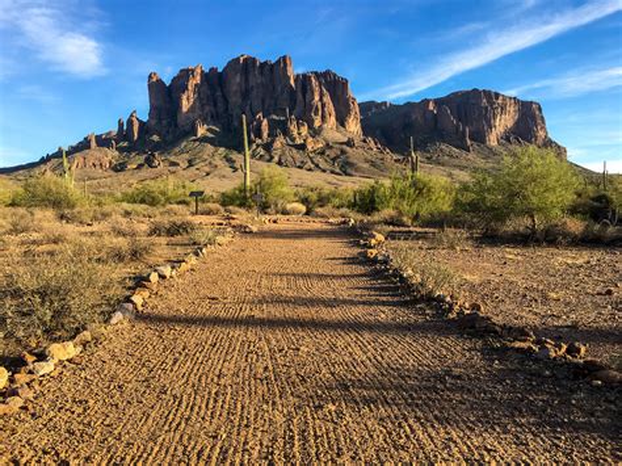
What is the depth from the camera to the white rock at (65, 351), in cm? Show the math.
Edge pixels: (45, 354), (80, 349)
Actual size across the line of sight ~ 43.6 cm
Size in pixels = sqrt((80 - 45)**2 + (354 - 349)**2) = 35 px
Focal length ~ 470 px
Depth = focal length * actual size / size in pixels = 470 * 43.6 / 35 = 585.5 cm
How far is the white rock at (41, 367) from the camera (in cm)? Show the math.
Edge pixels: (31, 370), (55, 365)
Actual size across the line of sight ~ 28.0 cm
Size in pixels = sqrt((55 - 31)**2 + (370 - 365)**2) = 25 px
Depth = focal length * actual size / size in pixels = 470 * 28.0 / 25 = 526.4 cm
